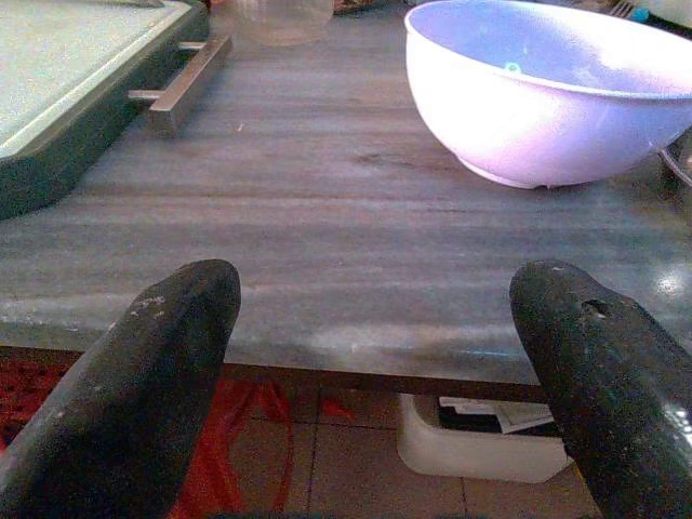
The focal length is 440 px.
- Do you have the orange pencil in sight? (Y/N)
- N.
- Where along the depth axis is the spot at (276, 293), counting from the camera? A rough figure will do.
- Approx. 16 centimeters.
